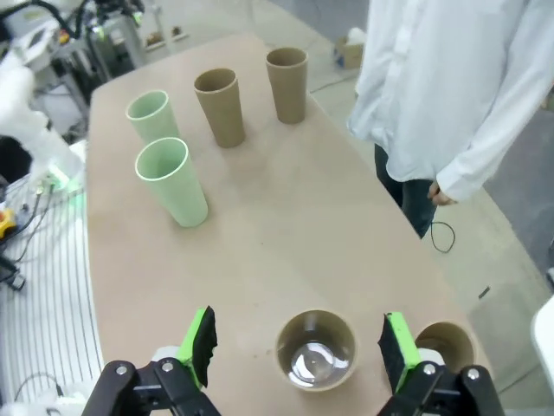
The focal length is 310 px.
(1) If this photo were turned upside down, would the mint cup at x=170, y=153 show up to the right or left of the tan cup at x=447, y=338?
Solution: right
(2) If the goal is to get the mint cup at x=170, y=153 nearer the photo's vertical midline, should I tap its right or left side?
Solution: left
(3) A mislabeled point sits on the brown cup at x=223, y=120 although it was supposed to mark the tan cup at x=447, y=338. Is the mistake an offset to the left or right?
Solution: left
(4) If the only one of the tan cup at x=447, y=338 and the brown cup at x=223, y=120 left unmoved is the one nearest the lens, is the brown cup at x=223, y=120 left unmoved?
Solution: no
